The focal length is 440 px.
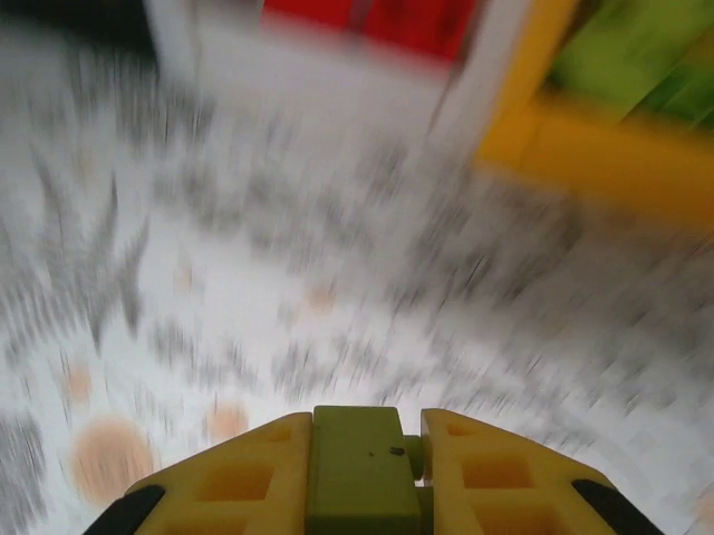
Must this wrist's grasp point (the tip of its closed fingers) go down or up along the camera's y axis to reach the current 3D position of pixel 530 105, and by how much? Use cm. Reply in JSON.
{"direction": "up", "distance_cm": 8.5}

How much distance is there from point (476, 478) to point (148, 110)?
0.20 m

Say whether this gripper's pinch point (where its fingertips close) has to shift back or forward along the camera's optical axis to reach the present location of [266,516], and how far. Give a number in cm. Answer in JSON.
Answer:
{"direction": "back", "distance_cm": 3.6}

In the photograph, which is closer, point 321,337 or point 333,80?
point 333,80

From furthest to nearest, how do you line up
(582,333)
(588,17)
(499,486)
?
(582,333) > (588,17) > (499,486)

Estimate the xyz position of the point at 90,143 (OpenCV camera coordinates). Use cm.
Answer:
(-12.6, -5.8, 20.1)

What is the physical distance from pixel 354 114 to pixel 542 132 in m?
0.06

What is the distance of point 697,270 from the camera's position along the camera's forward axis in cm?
17.4

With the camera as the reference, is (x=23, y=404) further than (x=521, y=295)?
Yes

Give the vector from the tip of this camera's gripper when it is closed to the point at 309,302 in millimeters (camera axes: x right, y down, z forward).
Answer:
(-23, -20, 96)

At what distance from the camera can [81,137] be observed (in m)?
0.20

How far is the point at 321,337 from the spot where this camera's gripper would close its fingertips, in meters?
0.10

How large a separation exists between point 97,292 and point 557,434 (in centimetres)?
21.1

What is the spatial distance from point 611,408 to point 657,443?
0.072 feet

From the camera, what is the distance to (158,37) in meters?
0.15

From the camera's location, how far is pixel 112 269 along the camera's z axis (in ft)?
0.65

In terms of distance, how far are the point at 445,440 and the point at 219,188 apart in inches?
6.17

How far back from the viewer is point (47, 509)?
0.20 meters

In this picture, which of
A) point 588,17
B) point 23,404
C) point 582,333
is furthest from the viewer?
point 23,404

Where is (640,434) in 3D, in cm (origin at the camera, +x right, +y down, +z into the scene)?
(11.4, 6.8, 17.4)

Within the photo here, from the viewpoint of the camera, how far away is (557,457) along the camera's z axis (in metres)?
0.07

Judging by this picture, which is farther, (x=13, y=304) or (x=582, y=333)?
(x=13, y=304)

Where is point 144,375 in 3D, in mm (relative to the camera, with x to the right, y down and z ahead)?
(-98, 49, 196)

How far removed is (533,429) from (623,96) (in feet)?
0.43

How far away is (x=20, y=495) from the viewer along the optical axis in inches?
7.88

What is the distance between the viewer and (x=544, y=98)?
132mm

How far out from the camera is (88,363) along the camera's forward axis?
19.9cm
